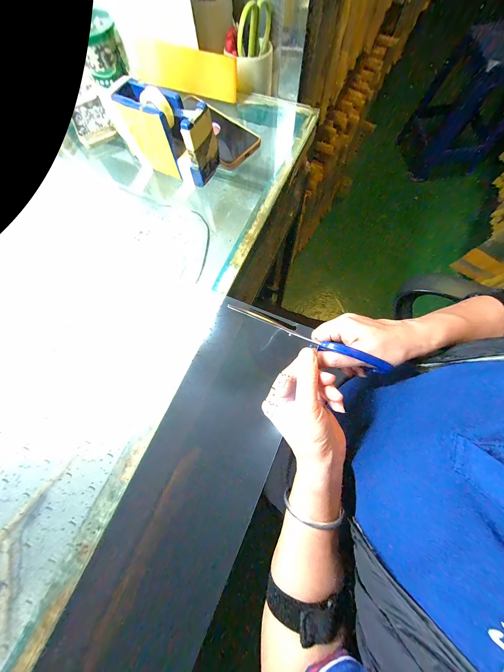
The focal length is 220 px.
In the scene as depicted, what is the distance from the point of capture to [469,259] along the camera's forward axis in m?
0.844

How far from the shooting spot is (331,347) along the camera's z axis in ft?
0.765

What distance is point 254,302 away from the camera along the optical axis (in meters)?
0.596

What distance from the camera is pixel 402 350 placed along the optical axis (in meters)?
0.226

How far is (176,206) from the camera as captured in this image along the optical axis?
1.509ft

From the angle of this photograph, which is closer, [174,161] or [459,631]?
[459,631]

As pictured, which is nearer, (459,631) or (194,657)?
(459,631)

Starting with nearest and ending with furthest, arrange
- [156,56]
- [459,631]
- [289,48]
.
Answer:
[459,631] < [289,48] < [156,56]

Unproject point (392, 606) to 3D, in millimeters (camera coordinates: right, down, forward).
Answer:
(92, 177, 143)

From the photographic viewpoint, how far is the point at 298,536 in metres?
0.223

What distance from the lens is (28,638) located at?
0.193m

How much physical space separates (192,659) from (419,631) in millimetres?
233

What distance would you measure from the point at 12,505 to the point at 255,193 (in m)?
0.664

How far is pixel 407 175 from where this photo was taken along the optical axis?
3.627ft

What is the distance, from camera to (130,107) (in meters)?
0.270

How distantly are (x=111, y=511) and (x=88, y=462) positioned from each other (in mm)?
55

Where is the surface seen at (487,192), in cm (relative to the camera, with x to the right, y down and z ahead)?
(111.0, -67.4, 103.2)

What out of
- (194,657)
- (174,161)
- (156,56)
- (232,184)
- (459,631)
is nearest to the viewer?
(459,631)

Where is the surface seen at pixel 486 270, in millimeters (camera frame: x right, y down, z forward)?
(877, -246, 822)

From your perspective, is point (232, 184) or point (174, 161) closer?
point (174, 161)

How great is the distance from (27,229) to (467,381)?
80.5cm

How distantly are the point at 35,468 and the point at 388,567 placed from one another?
337 mm

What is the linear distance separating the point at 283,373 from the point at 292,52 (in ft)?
1.646
